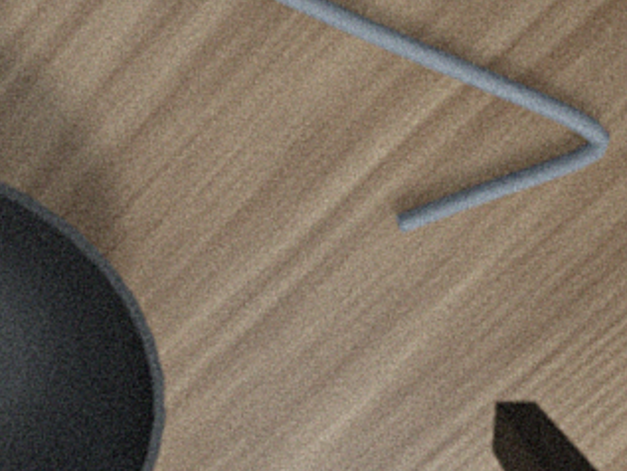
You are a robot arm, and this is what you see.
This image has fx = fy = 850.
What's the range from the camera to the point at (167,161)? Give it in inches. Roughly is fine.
Approximately 9 inches.
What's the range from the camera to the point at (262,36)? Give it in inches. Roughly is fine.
Approximately 9 inches.
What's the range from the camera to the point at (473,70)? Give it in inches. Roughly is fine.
Approximately 9 inches.
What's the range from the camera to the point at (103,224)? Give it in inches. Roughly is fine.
Approximately 9 inches.
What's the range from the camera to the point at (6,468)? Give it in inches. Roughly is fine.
Approximately 10 inches.
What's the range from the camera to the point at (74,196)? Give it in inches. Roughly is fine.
Approximately 9 inches.
